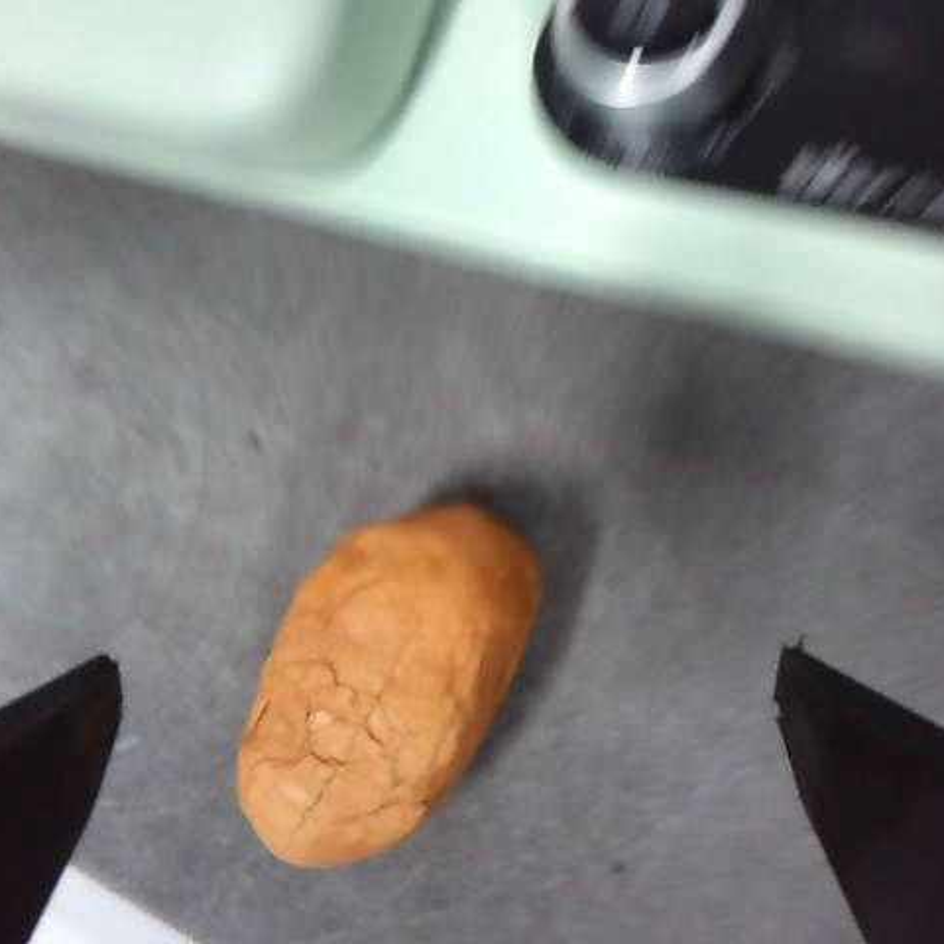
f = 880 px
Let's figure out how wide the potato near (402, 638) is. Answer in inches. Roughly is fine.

2

